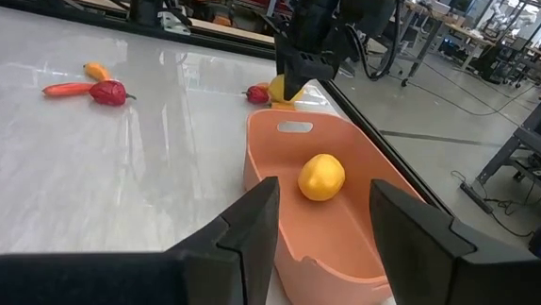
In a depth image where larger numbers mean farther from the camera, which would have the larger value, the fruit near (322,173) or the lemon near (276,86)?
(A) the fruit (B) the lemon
B

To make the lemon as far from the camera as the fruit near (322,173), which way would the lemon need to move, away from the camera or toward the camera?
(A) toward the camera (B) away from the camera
A

